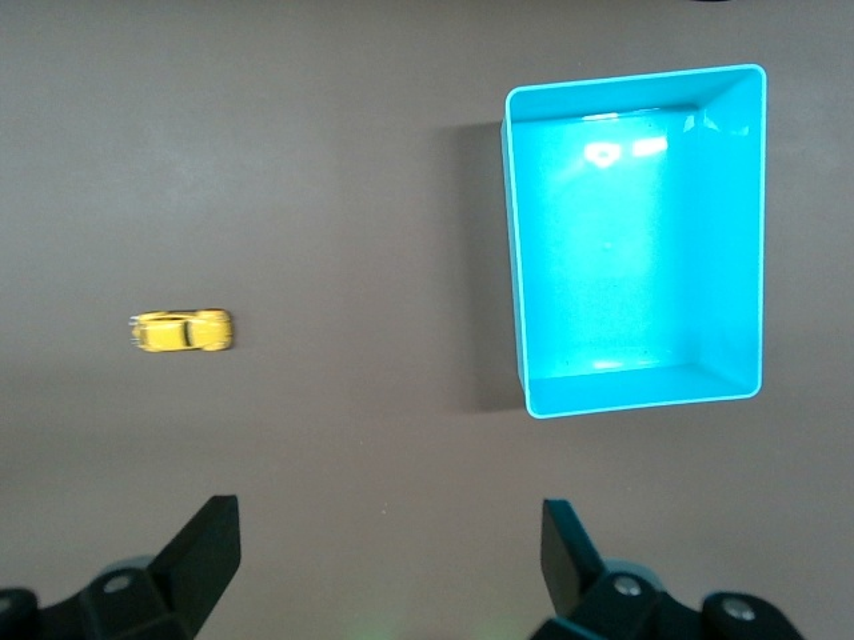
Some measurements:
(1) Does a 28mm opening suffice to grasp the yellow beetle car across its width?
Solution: No
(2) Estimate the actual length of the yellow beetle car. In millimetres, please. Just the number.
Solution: 118
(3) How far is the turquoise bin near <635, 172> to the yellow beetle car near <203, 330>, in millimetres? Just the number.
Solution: 526
